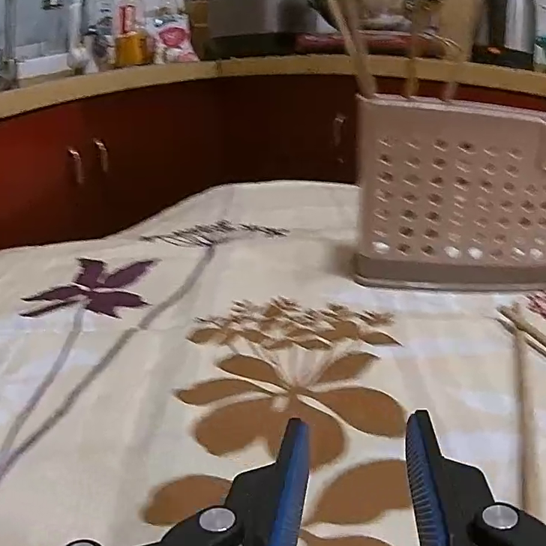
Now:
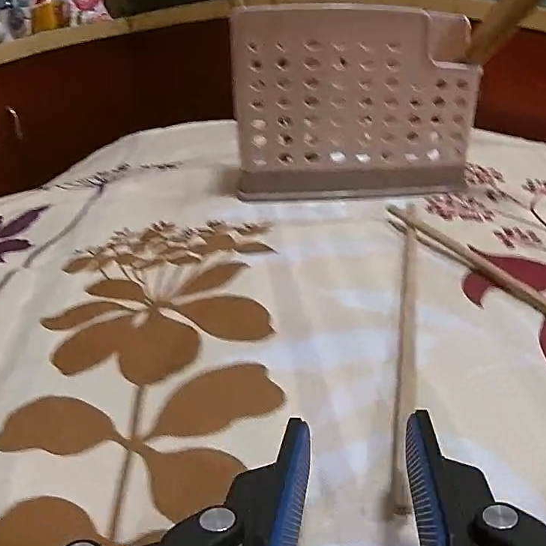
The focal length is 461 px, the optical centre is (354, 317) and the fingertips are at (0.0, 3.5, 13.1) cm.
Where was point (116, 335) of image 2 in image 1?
[258, 418]
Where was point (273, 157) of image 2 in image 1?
[393, 247]
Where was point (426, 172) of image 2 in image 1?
[529, 270]
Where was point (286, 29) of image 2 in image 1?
[417, 127]
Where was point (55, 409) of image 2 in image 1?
[206, 489]
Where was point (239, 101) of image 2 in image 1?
[365, 190]
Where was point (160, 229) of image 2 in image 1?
[283, 307]
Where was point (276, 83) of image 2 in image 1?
[403, 178]
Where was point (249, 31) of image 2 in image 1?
[382, 125]
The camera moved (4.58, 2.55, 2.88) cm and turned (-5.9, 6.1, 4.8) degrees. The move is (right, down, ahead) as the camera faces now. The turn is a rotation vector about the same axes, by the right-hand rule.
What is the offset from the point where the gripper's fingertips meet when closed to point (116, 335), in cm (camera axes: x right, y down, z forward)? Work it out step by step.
Same point in image 1: (258, 418)
Lens distortion: too large to triangulate
Depth by eye ≈ 20.7 cm
Right of the camera ≈ -11.8 cm
Down from the camera ≈ 0.9 cm
Offset = (right, down, depth) - fingertips = (-11.8, 0.9, 20.7) - (0.0, 3.5, 13.1) = (-11.8, -2.6, 7.6) cm
Between the fingers? no
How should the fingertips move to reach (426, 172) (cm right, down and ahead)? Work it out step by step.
Same point in image 1: (529, 270)
Lens distortion: too large to triangulate
Depth by eye ≈ 34.6 cm
Right of the camera ≈ 5.7 cm
Down from the camera ≈ -11.4 cm
Offset = (right, down, depth) - fingertips = (5.7, -11.4, 34.6) - (0.0, 3.5, 13.1) = (5.7, -14.9, 21.5) cm
Between the fingers? no
